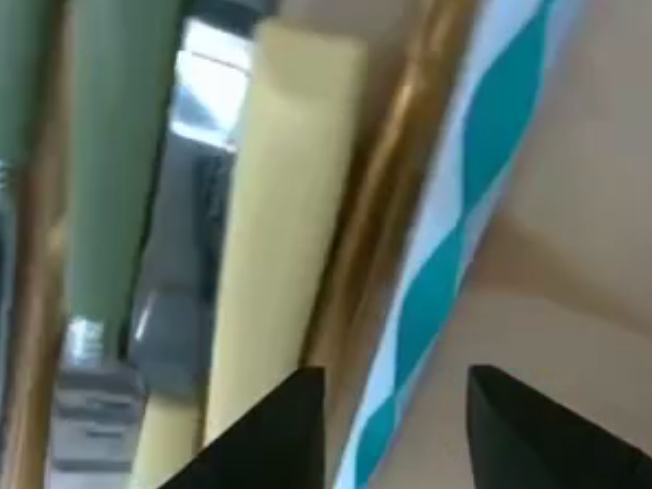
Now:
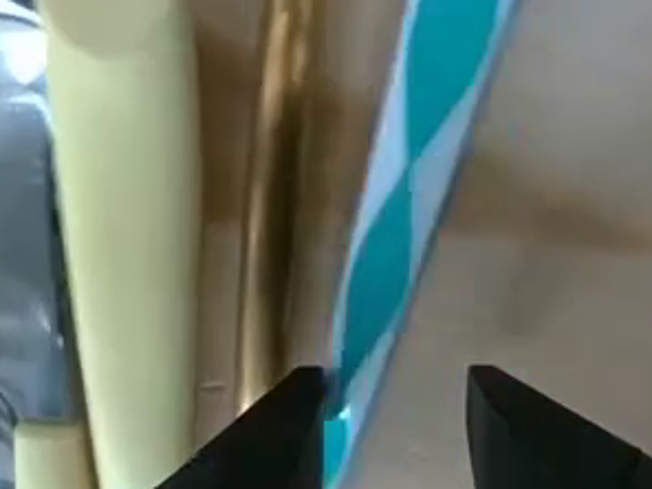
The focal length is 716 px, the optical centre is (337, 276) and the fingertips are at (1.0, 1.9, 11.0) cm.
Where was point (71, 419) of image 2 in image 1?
[194, 401]
